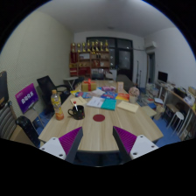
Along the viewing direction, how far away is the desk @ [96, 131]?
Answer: 42.4 cm
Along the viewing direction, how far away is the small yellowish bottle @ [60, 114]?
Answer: 49.2 cm
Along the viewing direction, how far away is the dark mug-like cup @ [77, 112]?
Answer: 50.3 cm
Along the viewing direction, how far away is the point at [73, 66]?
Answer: 317.7 cm
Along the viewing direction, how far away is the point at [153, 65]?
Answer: 277.5 cm
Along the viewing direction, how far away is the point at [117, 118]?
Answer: 54.0 cm
